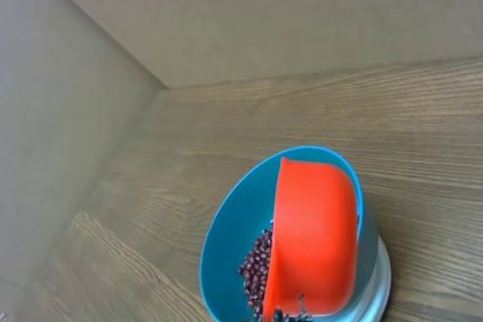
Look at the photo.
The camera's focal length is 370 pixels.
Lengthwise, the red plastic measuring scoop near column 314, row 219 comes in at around 2.2 inches.
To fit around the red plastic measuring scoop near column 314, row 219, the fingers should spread 1.2 inches.
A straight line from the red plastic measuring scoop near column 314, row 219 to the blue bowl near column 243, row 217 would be 10.1 inches long.
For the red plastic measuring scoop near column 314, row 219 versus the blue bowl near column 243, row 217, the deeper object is the blue bowl.
